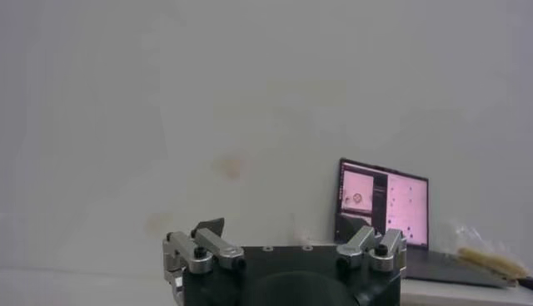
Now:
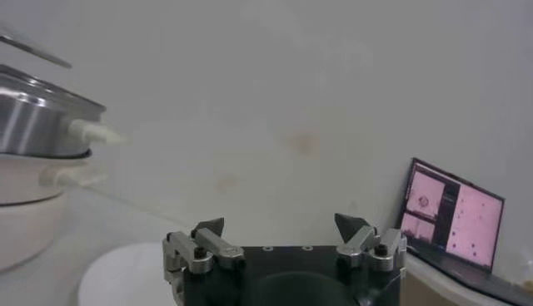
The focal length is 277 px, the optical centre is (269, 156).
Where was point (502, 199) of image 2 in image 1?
[426, 180]
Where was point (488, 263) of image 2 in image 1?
[424, 241]
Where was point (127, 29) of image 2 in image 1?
[10, 84]
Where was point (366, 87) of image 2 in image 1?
[281, 101]
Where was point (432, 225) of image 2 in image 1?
[369, 218]
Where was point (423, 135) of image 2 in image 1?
[344, 136]
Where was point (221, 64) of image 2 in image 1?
[128, 104]
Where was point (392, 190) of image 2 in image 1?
[326, 193]
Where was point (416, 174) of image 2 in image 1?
[346, 173]
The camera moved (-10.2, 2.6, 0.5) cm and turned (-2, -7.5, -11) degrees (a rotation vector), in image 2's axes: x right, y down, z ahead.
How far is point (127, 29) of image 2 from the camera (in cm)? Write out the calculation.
Match in image 1: (10, 84)
Lens distortion: small
Corrected for the turn = (10, 84) rotated by (2, 7.5, 11) degrees = (85, 41)
Shift in x = 85 − 127 = -42 px
Pixels from centre = 85 − 269 = -184 px
Depth = (focal length × move right − pixels from centre × move ahead) / shift = (277 × (-10.2) − (-184) × 0.5) / (-42) = (-2825.4 − (-92)) / (-42) = -2733.4 / (-42) = 65.1 cm
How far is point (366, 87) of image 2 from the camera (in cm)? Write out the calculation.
Match in image 1: (281, 101)
Lens distortion: small
Corrected for the turn = (281, 101) rotated by (2, 7.5, 11) degrees = (329, 97)
Shift in x = 329 − 366 = -37 px
Pixels from centre = 329 − 269 = 60 px
Depth = (focal length × move right − pixels from centre × move ahead) / shift = (277 × (-10.2) − 60 × 0.5) / (-37) = (-2825.4 − 30) / (-37) = -2855.4 / (-37) = 77.2 cm
